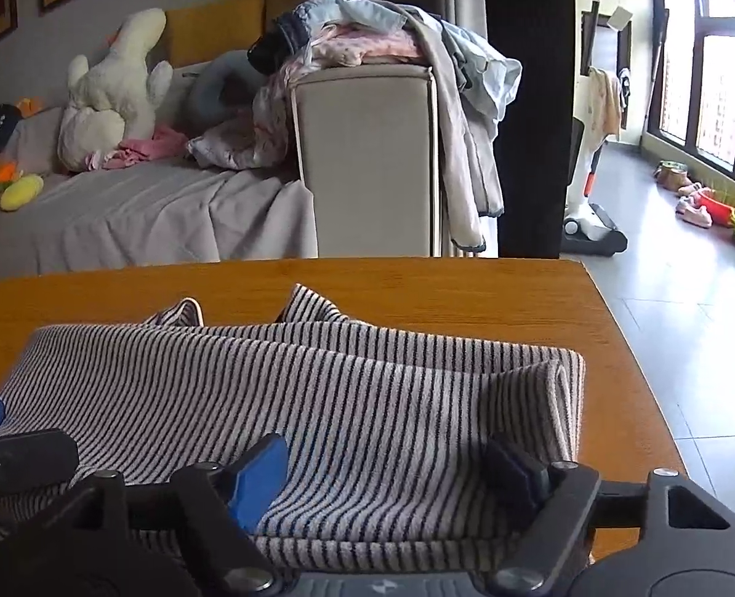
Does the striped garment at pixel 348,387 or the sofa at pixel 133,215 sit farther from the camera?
sofa
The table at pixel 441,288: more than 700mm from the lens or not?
no
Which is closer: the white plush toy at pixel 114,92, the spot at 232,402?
spot at 232,402
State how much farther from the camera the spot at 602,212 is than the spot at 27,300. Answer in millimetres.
1319
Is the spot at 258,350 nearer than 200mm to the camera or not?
yes
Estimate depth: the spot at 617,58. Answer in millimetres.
3006
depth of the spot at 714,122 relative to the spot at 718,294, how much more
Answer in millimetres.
982
